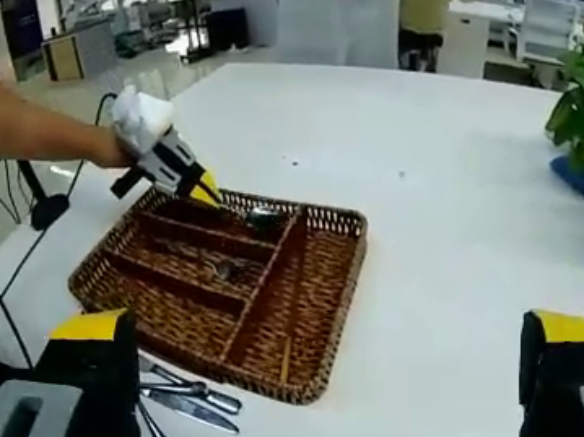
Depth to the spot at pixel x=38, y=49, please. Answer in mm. 4404mm
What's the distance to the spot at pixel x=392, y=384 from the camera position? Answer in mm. 324mm
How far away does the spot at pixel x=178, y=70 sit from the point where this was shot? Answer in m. 3.871m
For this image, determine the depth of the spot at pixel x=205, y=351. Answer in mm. 371mm
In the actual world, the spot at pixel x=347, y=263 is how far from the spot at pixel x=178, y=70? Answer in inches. 164.9in
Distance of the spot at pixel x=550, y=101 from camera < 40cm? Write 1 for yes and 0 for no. 0
